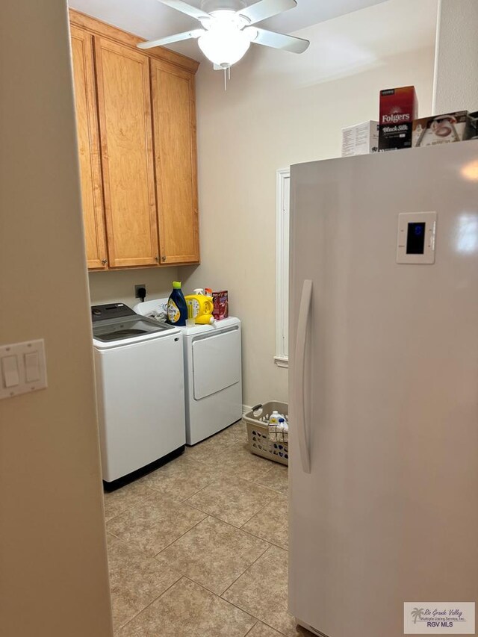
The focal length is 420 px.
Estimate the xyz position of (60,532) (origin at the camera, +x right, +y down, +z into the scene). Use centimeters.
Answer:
(-44, 52, 102)

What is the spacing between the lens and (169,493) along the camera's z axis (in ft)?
8.20

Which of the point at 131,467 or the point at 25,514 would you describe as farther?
the point at 131,467

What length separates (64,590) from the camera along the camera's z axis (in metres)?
1.04

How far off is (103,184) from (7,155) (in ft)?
6.43

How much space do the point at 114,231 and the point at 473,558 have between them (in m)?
2.54

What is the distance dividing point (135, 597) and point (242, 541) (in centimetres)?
56

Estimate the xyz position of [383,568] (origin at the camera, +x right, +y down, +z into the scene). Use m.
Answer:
(0.45, 0.78, 1.31)

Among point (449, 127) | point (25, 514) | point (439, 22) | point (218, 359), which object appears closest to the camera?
point (25, 514)

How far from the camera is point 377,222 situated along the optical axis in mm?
1199

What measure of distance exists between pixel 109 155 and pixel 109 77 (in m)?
0.47

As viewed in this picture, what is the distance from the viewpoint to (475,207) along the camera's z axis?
1.07 meters

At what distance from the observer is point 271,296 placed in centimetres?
322

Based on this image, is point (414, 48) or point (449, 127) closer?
point (449, 127)

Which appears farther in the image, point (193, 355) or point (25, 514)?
point (193, 355)

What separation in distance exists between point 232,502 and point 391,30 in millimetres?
2880

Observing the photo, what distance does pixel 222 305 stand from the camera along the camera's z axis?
333 cm

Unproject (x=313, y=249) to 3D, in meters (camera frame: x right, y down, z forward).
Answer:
(0.23, -0.22, 1.33)

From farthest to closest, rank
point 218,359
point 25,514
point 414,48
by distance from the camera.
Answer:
point 218,359
point 414,48
point 25,514

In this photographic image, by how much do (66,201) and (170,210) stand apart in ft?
7.57

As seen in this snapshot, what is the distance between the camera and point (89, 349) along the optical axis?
3.47 ft

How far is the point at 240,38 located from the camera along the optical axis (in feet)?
6.61

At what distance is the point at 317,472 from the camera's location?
4.66 feet
